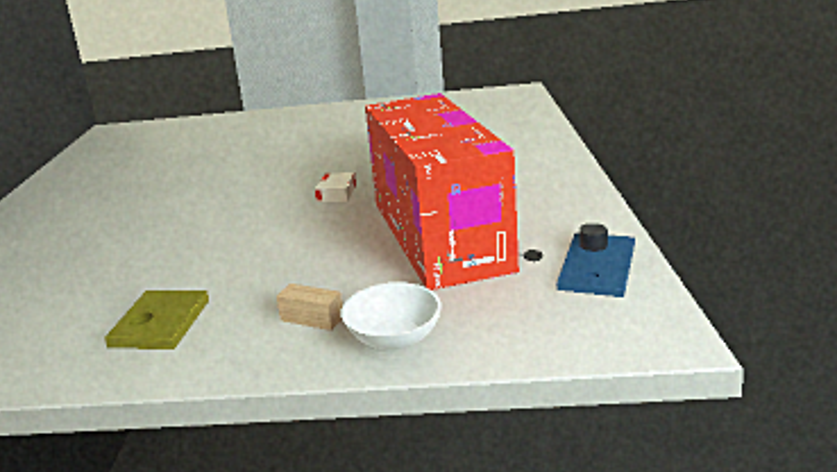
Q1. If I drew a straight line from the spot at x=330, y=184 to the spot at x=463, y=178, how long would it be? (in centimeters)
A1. 31.4

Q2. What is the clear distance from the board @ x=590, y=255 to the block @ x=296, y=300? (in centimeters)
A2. 20.9

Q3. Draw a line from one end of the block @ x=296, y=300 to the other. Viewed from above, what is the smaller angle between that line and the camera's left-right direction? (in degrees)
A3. 22

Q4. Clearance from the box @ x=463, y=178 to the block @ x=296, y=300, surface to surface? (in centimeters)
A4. 9.0

